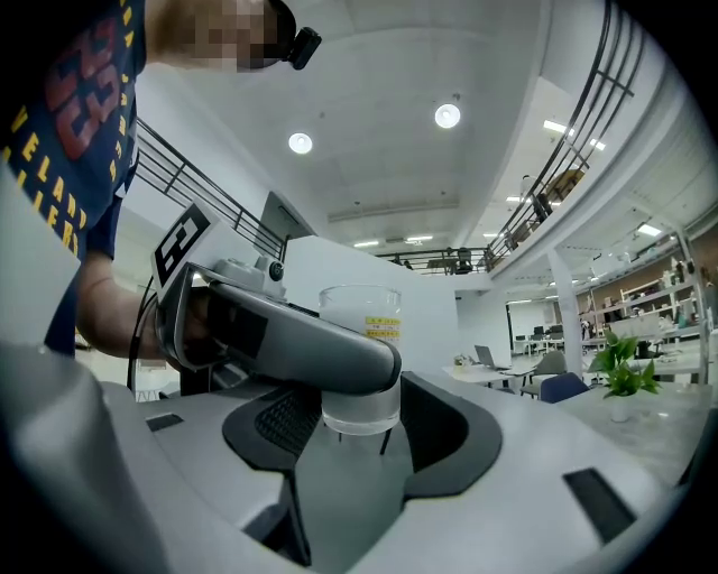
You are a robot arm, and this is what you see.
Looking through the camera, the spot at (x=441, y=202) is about 592.0 cm away.
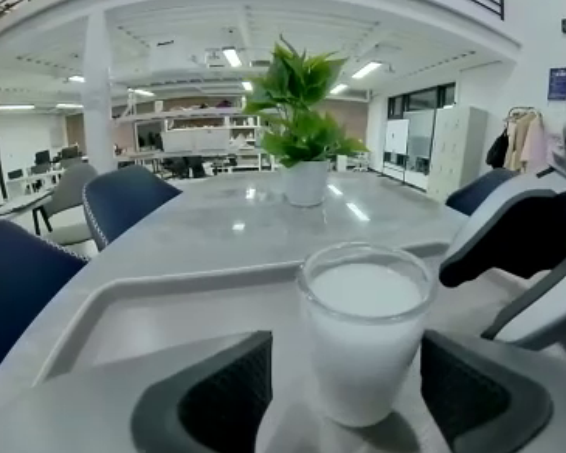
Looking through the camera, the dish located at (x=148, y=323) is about 19.9 cm away.
